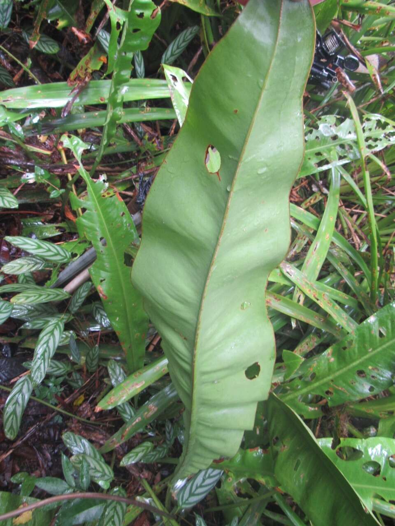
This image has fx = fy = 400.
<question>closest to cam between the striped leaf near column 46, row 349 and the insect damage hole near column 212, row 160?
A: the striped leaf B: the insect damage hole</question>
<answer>B: the insect damage hole</answer>
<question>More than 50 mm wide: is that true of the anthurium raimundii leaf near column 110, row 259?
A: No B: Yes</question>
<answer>B: Yes</answer>
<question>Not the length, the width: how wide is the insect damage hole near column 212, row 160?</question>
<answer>16 mm</answer>
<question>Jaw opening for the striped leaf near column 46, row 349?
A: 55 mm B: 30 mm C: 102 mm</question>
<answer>B: 30 mm</answer>
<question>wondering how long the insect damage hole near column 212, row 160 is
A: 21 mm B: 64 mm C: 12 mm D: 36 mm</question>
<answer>D: 36 mm</answer>
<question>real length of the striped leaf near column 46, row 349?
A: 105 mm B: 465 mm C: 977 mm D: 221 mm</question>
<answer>A: 105 mm</answer>
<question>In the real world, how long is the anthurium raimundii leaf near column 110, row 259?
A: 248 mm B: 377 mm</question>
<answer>B: 377 mm</answer>
